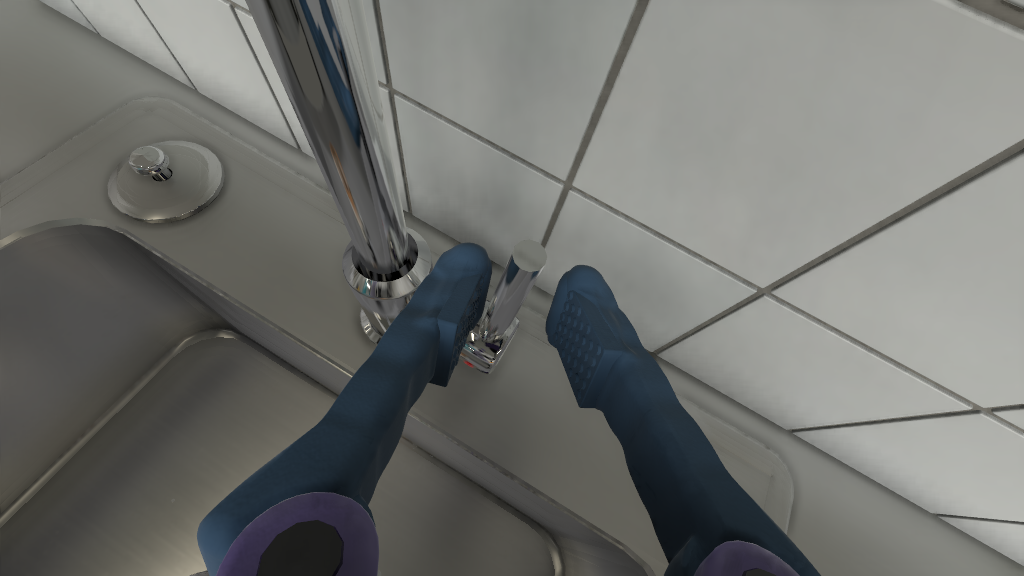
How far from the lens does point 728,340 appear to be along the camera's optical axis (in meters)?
0.217

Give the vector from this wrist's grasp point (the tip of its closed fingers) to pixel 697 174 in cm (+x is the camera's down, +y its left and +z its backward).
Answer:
(-4.4, -6.6, -1.1)

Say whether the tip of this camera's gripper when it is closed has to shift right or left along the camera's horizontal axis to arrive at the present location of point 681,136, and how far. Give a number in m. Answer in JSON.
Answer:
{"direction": "right", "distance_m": 0.056}

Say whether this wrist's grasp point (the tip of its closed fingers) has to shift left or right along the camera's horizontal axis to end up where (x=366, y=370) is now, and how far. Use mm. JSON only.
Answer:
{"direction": "left", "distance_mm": 32}

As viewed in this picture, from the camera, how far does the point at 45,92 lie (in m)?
0.293

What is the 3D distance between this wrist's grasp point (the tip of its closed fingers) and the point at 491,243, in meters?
0.134

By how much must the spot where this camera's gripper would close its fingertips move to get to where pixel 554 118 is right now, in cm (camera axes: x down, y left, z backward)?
(-7.0, -1.4, -2.3)

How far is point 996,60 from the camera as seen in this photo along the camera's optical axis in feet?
0.286

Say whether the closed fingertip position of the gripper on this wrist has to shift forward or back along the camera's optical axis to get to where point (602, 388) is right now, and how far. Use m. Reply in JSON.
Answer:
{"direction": "back", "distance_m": 0.029}

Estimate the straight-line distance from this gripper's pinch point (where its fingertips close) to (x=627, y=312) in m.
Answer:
0.132

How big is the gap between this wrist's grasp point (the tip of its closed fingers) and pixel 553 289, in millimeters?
139

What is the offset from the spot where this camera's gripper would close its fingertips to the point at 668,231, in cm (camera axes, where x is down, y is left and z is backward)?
(-2.7, -6.7, -4.0)

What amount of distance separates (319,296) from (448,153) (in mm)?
127

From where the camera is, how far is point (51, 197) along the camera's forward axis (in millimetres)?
259

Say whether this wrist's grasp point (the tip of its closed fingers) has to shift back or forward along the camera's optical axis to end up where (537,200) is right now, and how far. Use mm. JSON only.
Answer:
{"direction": "forward", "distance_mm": 69}

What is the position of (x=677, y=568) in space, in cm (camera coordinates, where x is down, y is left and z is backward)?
(4.8, -2.8, -6.7)

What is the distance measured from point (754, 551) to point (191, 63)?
0.395 meters

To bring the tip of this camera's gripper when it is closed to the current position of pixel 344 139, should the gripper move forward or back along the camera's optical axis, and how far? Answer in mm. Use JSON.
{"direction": "back", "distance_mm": 30}

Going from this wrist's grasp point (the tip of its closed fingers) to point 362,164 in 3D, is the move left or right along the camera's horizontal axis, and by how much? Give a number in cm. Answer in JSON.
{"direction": "left", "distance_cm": 4.7}

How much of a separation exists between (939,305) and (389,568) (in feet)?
1.325
